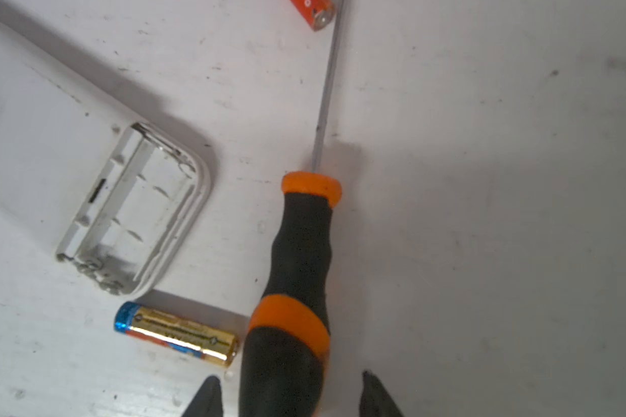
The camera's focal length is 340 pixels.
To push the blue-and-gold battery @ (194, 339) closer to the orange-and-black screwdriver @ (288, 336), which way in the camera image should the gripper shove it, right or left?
Right.

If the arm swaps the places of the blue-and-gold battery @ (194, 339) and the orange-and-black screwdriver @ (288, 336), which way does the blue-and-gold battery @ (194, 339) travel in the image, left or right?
Right.

